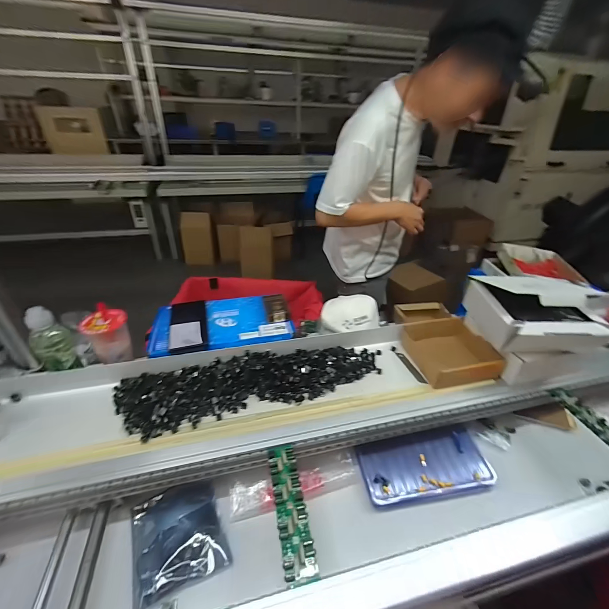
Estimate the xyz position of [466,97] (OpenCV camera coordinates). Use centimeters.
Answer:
(38.1, -48.7, 71.9)

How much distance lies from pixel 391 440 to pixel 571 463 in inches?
15.64

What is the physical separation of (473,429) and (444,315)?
373 mm

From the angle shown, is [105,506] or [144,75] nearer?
[105,506]

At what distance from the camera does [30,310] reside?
1.950 feet

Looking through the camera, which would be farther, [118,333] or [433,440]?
[118,333]

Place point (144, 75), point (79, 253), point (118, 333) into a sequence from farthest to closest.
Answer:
point (144, 75) > point (79, 253) > point (118, 333)

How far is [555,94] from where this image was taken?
2000 mm

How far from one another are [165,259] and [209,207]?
0.536 meters

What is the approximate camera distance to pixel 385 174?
0.843m

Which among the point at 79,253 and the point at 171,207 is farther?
the point at 171,207

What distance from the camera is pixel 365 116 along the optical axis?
75.6cm

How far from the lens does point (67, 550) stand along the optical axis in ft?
1.486

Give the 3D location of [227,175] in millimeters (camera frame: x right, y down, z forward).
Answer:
(-598, -1004, 2377)

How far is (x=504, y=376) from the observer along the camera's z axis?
0.632 m

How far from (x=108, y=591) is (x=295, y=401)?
15.00 inches

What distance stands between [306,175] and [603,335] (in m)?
2.258

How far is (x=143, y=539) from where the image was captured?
0.469 metres

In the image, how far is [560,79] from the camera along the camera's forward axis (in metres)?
1.929

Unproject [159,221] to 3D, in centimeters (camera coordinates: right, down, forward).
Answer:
(-109.3, -62.8, 230.0)

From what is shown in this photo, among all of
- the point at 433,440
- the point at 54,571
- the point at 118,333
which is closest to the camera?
the point at 54,571

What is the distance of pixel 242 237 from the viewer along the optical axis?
7.022 ft

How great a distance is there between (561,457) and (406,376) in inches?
15.00
